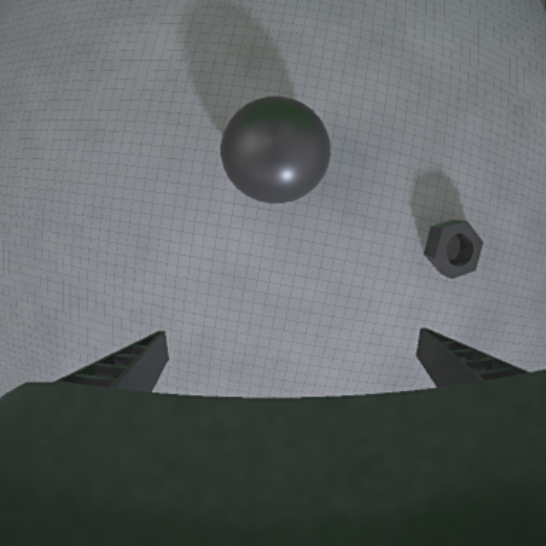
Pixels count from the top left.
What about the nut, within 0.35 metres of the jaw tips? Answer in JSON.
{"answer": true}
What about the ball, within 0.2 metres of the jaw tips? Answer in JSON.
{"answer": true}
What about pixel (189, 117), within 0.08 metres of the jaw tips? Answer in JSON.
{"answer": false}
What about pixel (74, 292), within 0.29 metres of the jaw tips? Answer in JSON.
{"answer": true}
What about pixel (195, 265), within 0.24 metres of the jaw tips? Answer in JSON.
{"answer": true}
